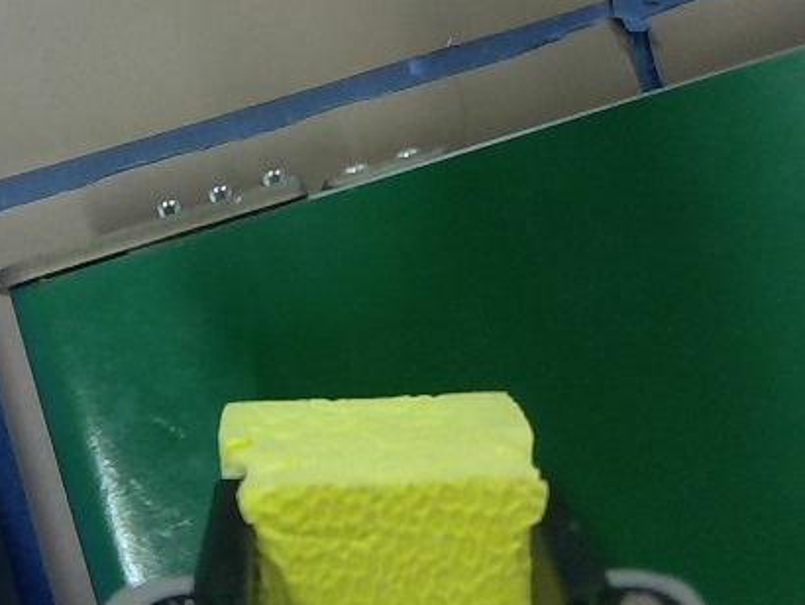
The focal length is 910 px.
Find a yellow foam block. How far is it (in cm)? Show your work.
Position in the image: (391, 509)
Endpoints: (256, 534), (529, 534)
Span in pixels = 529 - 256 = 273 px
Actual span ~ 4.2 cm
Depth = focal length * actual span / span in pixels = 910 * 4.2 / 273 = 14.0 cm
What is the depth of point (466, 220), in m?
0.227
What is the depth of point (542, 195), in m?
0.229
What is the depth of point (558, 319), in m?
0.225
